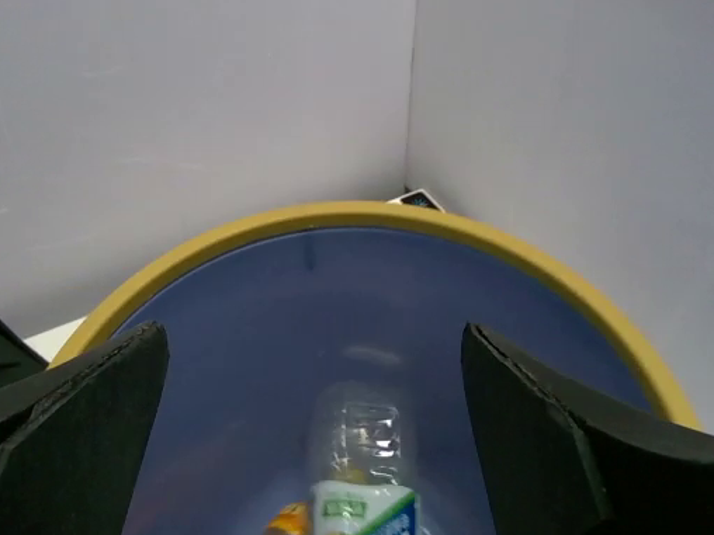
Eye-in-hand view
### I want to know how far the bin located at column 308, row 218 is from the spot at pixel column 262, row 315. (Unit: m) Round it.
About 0.06 metres.

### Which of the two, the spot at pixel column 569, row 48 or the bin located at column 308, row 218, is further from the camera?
That would be the spot at pixel column 569, row 48.

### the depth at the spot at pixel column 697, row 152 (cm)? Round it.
The spot at pixel column 697, row 152 sits about 38 centimetres away.

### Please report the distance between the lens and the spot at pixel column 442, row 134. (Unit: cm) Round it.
Its depth is about 64 centimetres.

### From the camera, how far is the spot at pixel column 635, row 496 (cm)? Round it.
The spot at pixel column 635, row 496 sits about 6 centimetres away.

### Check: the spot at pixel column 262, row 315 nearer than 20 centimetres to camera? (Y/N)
N.

